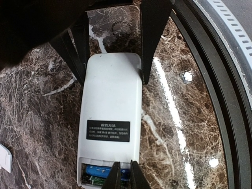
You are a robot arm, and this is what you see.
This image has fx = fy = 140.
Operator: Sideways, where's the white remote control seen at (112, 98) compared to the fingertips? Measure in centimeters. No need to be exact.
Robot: left 1 cm
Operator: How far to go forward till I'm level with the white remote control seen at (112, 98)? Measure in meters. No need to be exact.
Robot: 0.04 m
